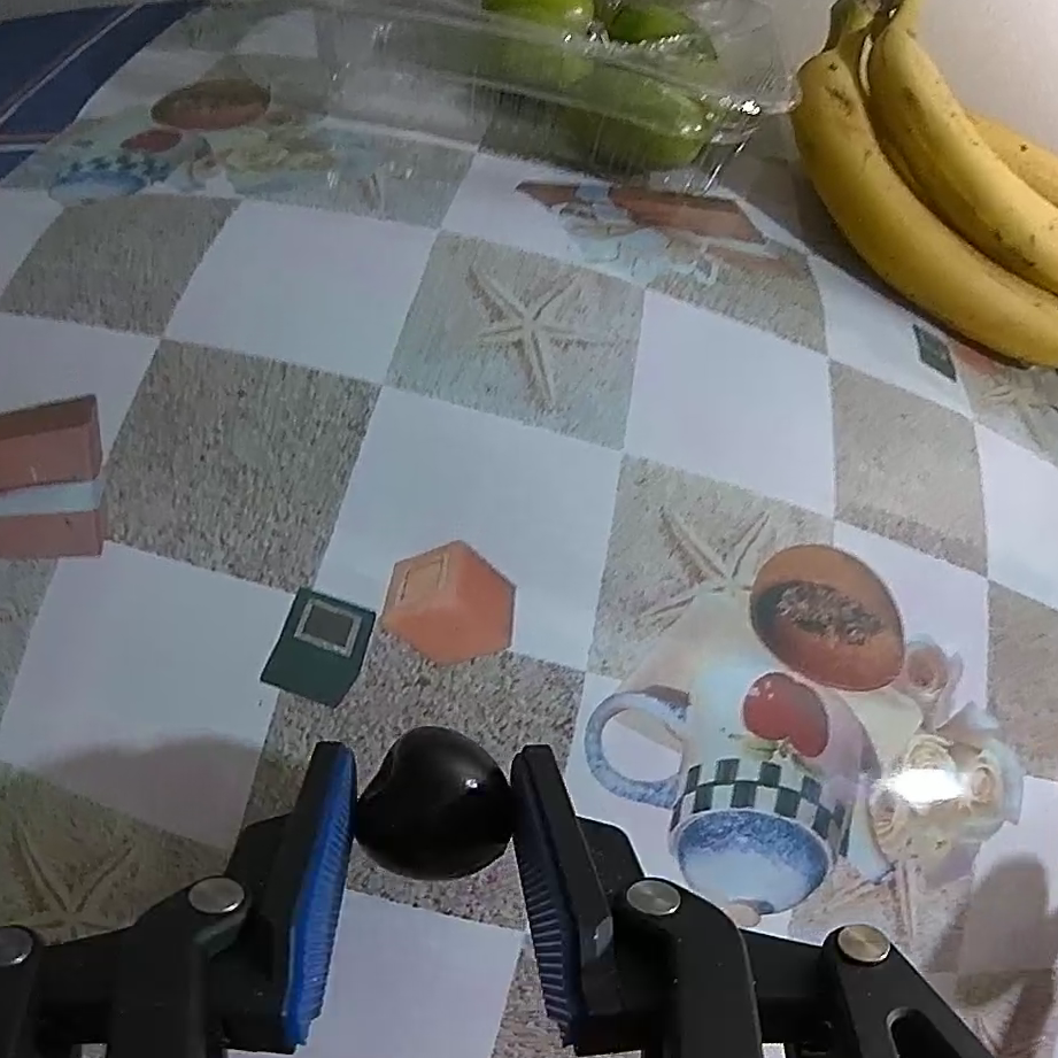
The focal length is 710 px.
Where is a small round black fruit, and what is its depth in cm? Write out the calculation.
Pixel: (434, 812)
Endpoints: (376, 771), (504, 850)
Apparent span = sqrt((504 - 376)^2 + (850 - 771)^2) = 150 px
Actual span: about 2.4 cm
Distance from the camera = focal length * actual span / apparent span = 710 * 2.4 / 150 = 11.4 cm
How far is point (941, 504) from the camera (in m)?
0.18
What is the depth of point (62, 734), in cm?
14.9
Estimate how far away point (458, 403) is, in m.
0.18
